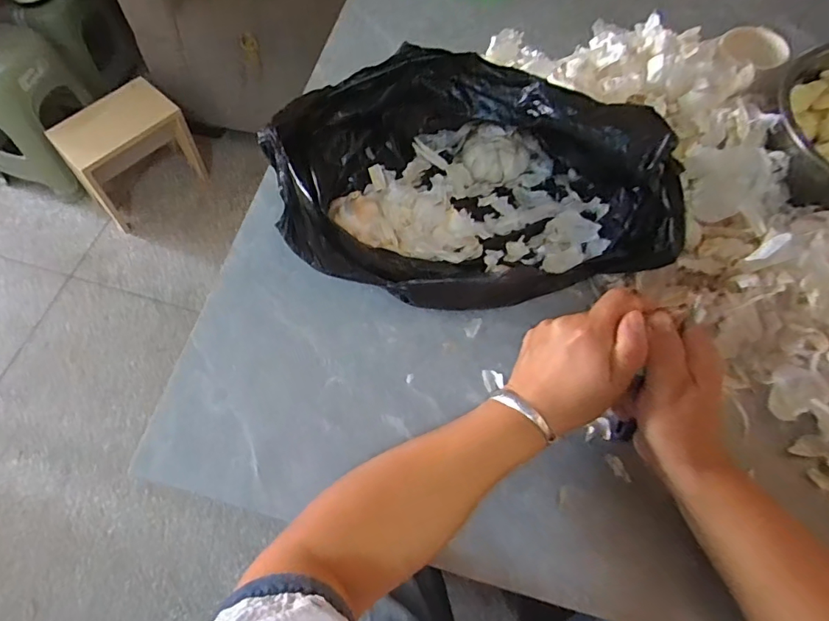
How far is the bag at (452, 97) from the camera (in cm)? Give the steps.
Edges: (260, 147), (686, 218)
True size ~ 39.8 cm
Size in pixels = sqrt((686 - 260)**2 + (218 - 147)**2) = 432 px
Focal length ~ 500 px
Depth = focal length * true size / size in pixels = 500 * 39.8 / 432 = 46.1 cm
